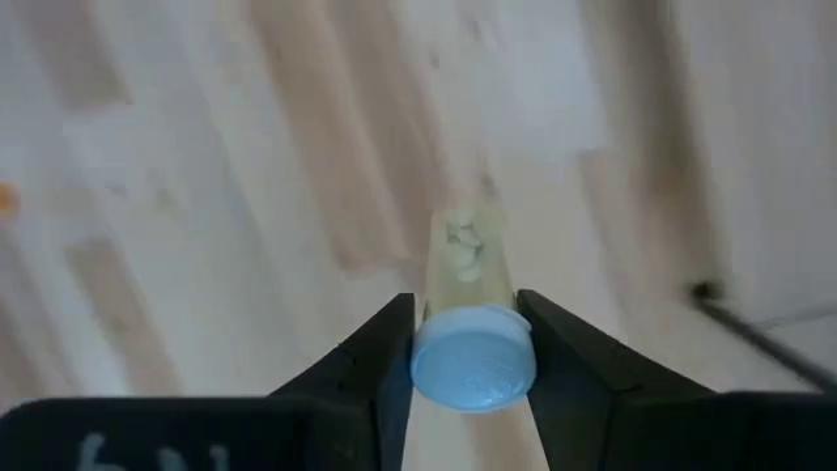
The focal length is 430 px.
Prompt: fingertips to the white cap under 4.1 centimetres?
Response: yes

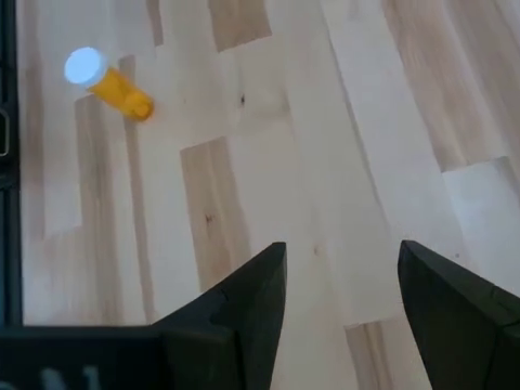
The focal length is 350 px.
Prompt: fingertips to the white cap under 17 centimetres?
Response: no

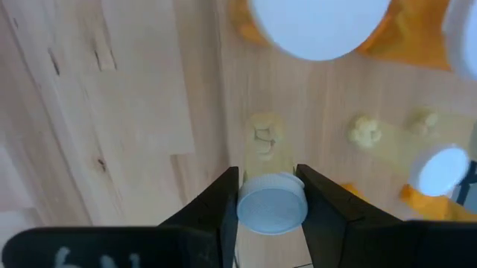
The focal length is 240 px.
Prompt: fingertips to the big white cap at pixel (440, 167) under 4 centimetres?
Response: no

